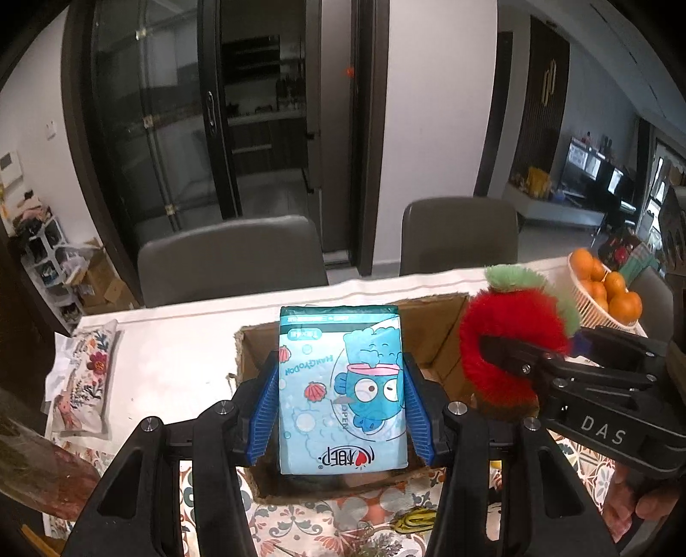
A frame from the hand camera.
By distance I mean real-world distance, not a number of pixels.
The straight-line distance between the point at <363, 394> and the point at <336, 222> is 157.5 cm.
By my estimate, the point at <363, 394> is 9.5 cm from the camera.
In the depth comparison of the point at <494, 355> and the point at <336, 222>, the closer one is the point at <494, 355>.
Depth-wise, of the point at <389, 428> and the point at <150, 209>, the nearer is the point at <389, 428>.
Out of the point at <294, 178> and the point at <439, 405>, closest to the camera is the point at <439, 405>.
